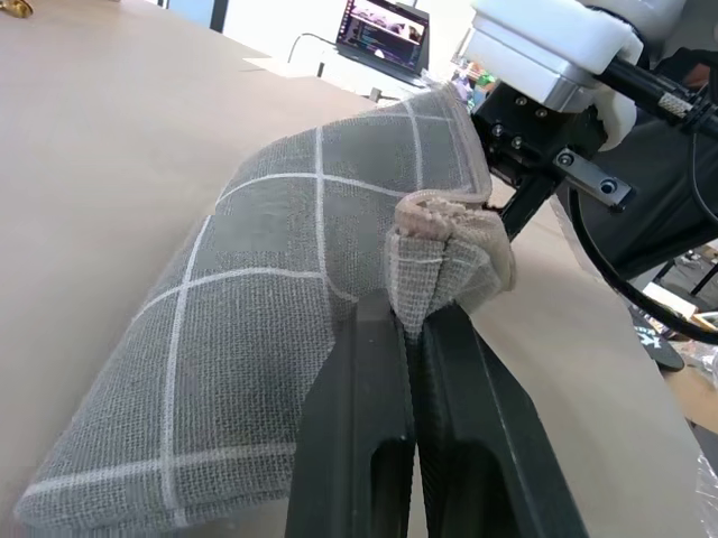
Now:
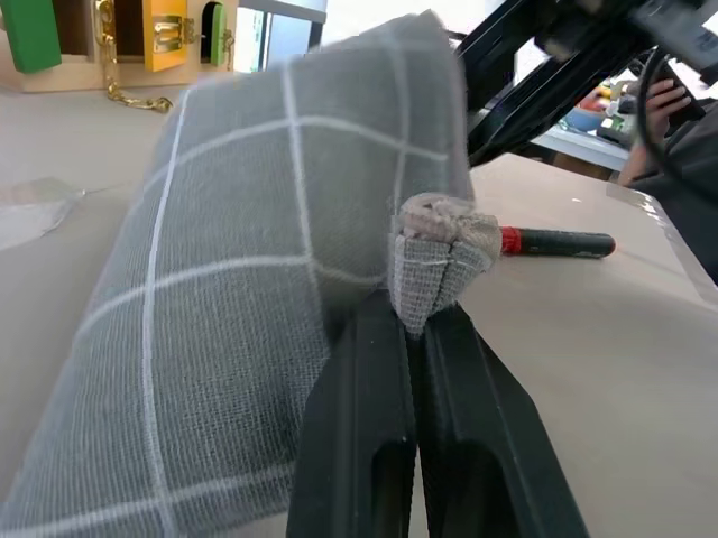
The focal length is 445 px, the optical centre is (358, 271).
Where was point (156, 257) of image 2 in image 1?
moved
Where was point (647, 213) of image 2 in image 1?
hidden
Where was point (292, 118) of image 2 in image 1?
moved
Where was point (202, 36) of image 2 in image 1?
out of view
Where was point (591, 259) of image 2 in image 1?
hidden
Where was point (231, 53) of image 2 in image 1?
out of view
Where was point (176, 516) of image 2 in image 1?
moved
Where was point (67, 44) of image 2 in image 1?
out of view
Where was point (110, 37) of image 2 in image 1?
out of view
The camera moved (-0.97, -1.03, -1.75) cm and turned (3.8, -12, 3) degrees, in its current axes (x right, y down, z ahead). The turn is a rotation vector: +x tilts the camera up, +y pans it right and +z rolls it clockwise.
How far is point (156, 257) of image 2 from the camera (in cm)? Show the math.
Same point in image 1: it moved, so can't triangulate
Estimated depth ≈ 10.1 cm
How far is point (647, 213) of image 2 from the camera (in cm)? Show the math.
Same point in image 1: hidden, so can't triangulate
Estimated depth ≈ 50.7 cm
